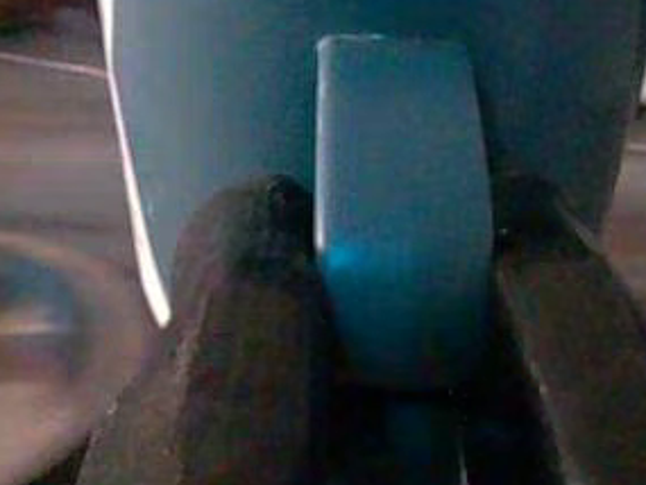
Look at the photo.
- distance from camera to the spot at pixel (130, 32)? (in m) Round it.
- 0.11 meters
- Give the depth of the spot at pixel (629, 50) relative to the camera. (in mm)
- 116 millimeters
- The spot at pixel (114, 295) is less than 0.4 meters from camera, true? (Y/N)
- Y
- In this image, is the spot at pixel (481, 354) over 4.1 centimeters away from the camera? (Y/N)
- Y
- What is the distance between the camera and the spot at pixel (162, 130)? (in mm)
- 116 millimeters
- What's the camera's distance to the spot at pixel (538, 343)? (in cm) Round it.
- 7 centimeters
